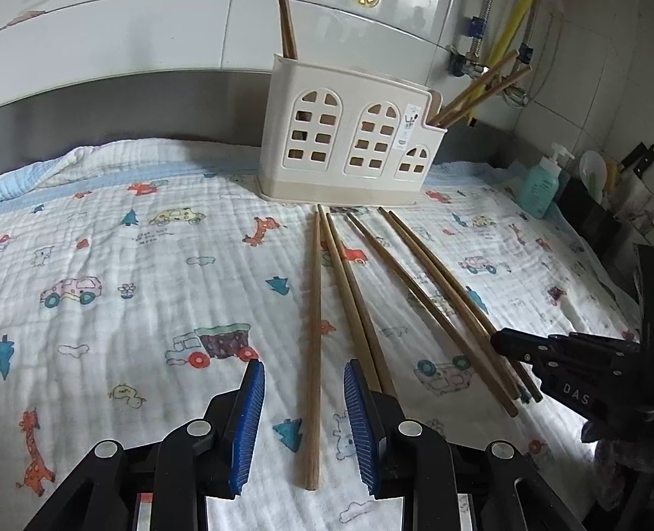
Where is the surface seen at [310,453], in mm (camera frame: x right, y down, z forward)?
(-7, 94, 137)

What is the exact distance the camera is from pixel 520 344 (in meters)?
0.20

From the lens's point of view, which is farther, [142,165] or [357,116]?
[142,165]

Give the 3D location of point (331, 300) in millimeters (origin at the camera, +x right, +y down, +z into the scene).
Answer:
(4, 25, 224)

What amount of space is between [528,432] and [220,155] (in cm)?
41.4

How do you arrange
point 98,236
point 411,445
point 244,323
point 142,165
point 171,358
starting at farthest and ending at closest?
point 142,165 > point 98,236 > point 244,323 > point 171,358 > point 411,445

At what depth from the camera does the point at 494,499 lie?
4.8 cm

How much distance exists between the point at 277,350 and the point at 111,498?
0.14 m

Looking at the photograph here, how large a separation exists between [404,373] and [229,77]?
14.12 inches

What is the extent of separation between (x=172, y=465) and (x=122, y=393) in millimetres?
108

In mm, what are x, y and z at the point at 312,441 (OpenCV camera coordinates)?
(-6, 89, 142)

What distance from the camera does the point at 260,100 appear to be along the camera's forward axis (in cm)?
35.1

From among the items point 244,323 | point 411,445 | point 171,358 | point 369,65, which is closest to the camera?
point 411,445

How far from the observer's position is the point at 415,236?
30.7cm

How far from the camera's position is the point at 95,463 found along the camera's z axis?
0.05 m

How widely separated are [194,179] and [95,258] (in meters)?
0.15

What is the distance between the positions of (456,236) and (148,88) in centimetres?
39.7

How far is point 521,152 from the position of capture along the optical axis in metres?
0.60

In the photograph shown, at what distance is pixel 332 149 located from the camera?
0.29m

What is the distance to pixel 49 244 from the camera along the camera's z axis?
0.19m

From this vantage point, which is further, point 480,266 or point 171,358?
point 480,266

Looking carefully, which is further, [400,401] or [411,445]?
[400,401]

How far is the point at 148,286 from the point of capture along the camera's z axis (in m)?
0.19
